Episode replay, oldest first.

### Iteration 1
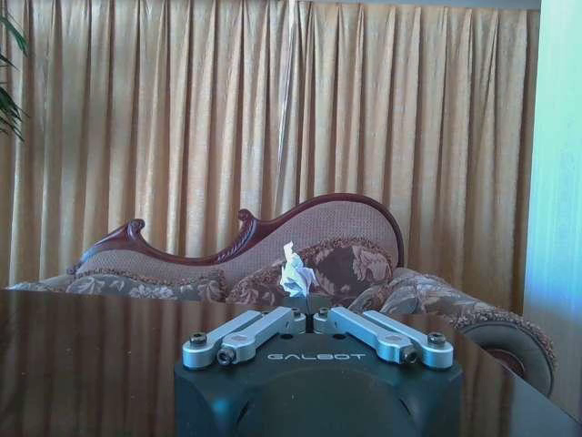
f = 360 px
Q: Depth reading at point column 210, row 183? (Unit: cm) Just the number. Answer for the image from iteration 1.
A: 234

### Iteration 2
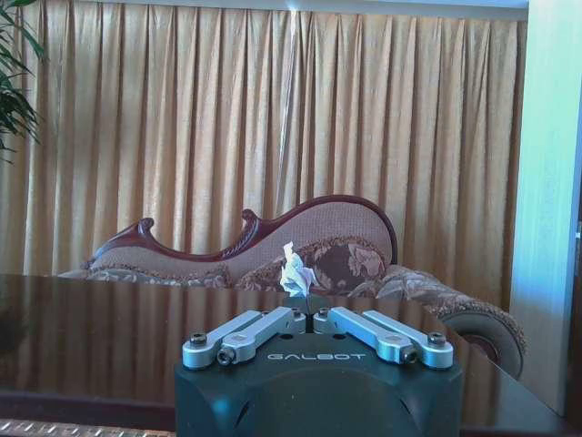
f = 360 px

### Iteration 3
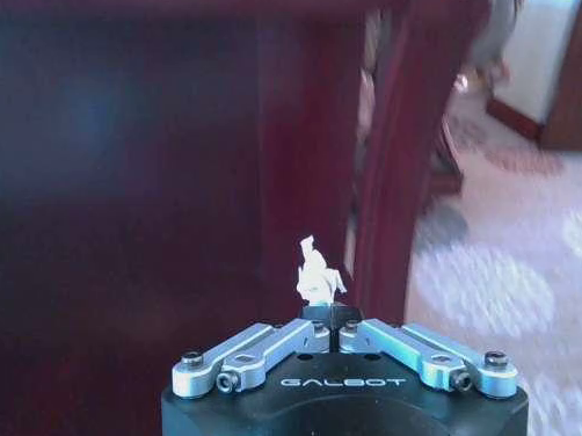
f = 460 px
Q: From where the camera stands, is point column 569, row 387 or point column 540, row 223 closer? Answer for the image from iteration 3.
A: point column 569, row 387
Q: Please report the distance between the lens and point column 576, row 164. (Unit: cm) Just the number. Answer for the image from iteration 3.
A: 164
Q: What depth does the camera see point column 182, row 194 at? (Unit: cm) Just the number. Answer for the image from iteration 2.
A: 246
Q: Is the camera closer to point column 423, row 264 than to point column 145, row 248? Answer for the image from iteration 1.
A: No
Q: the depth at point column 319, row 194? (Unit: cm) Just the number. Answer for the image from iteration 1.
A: 235
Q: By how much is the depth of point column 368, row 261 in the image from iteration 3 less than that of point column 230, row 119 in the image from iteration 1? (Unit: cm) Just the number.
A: 177
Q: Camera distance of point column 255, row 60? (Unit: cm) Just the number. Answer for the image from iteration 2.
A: 243
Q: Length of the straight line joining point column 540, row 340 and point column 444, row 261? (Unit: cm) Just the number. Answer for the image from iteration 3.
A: 29
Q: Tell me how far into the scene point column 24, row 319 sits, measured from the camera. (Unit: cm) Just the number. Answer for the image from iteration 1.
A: 52
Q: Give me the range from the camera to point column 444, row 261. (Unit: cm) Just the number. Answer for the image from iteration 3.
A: 115
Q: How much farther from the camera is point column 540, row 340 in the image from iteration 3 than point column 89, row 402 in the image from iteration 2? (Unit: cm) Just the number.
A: 61
